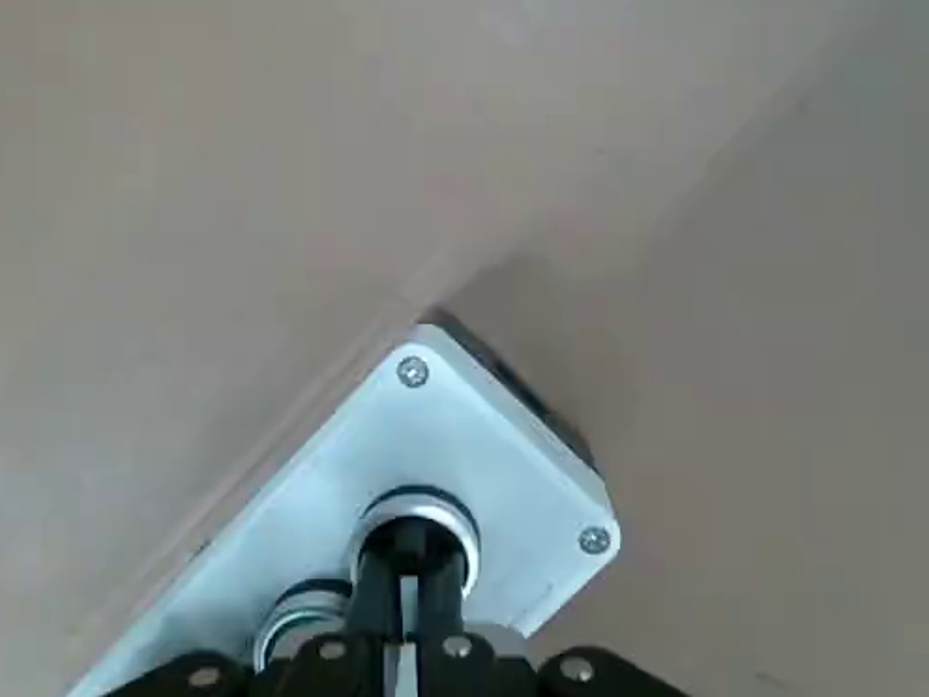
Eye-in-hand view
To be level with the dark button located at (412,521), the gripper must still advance 5 mm.
